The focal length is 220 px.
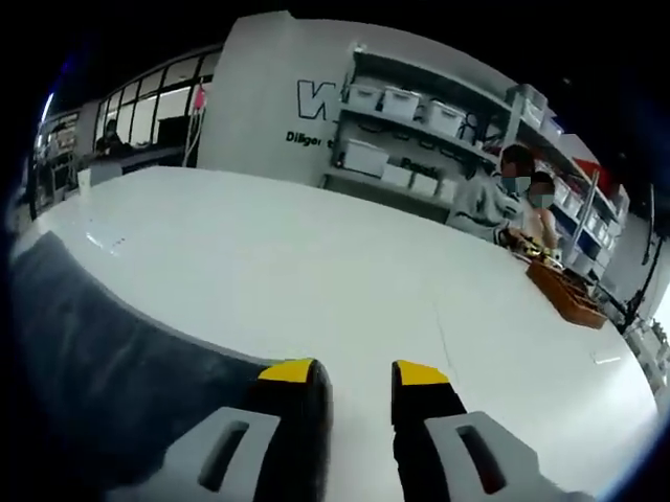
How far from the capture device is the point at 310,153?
7.173ft

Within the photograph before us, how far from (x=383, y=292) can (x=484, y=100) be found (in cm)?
218.4

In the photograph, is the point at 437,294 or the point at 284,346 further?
the point at 437,294

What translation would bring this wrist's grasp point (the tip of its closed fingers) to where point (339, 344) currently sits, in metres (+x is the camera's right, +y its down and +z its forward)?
(-0.018, 0.020, 0.065)

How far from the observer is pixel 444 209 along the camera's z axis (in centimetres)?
223.6

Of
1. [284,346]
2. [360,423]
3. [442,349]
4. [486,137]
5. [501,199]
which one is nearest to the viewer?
[360,423]

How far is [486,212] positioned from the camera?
95.8 centimetres

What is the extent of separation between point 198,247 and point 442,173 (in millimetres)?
2458

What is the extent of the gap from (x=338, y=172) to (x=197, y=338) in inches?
71.84

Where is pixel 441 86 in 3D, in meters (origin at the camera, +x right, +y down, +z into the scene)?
(0.880, -1.650, 1.443)

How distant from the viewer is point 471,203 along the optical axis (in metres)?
1.005

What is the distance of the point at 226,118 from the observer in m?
1.899

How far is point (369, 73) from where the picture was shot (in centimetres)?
166.5

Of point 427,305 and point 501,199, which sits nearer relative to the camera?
point 427,305

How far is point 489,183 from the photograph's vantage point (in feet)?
3.187

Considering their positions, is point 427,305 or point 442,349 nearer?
point 442,349

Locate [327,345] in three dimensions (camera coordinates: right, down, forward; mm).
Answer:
(-18, 75, 188)

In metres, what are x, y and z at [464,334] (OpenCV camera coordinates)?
(0.148, 0.091, 0.241)

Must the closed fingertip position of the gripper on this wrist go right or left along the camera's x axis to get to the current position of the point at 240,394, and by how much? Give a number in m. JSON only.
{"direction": "left", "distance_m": 0.084}

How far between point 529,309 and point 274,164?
2.562m

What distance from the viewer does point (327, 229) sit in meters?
0.420

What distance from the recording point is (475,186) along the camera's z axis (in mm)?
995

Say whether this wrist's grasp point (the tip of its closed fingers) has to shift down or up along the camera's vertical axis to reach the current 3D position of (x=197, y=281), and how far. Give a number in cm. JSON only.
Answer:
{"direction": "up", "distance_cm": 3.3}

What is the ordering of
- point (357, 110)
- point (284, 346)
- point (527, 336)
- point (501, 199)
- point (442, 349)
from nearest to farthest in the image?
1. point (284, 346)
2. point (442, 349)
3. point (527, 336)
4. point (501, 199)
5. point (357, 110)

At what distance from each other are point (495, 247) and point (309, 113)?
2.221m

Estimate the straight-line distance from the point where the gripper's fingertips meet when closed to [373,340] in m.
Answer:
0.083

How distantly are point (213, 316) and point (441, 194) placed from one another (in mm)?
2137
